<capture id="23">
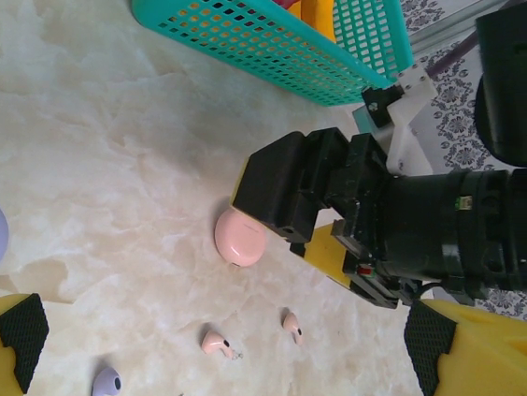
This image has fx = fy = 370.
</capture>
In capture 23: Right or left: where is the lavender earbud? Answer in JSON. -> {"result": "left"}
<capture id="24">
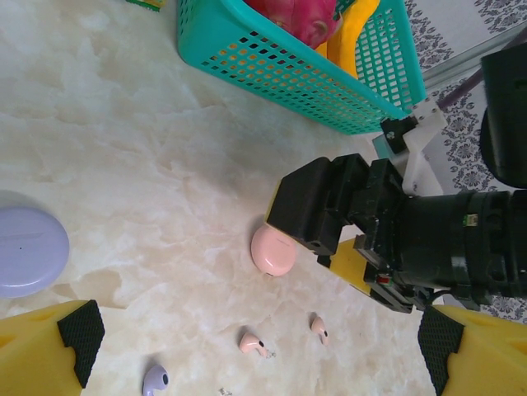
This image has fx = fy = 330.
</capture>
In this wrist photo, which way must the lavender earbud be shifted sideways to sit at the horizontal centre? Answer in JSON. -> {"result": "right"}
